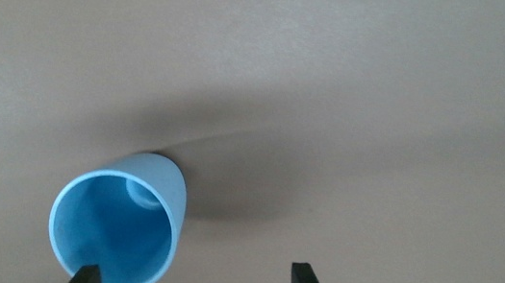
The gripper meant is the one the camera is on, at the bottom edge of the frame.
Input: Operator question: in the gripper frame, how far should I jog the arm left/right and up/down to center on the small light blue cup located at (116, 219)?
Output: left 73 millimeters, down 22 millimeters
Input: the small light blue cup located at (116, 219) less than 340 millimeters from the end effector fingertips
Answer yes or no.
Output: yes
